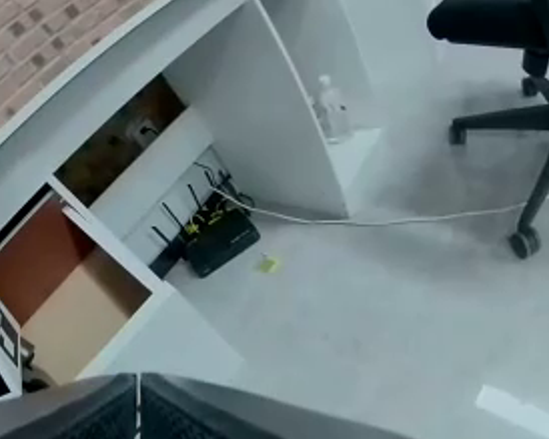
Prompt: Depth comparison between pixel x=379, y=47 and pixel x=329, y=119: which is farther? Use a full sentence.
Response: Seen from the camera, of pixel x=379, y=47 and pixel x=329, y=119 the further one is pixel x=379, y=47.

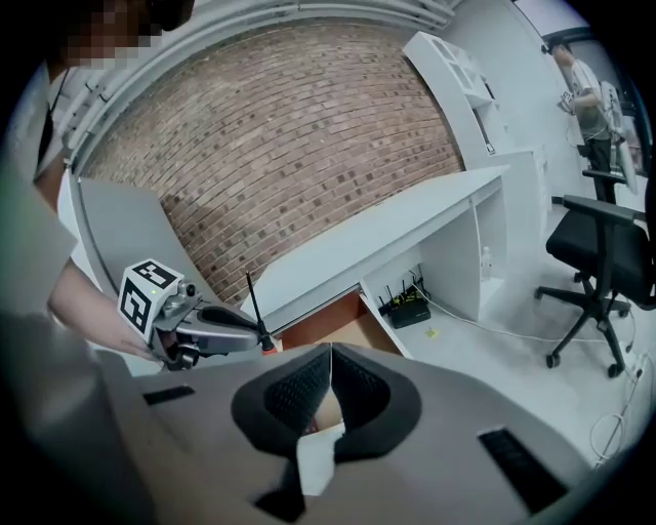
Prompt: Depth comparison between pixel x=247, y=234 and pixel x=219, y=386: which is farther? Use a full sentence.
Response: Seen from the camera, of pixel x=247, y=234 and pixel x=219, y=386 the further one is pixel x=247, y=234.

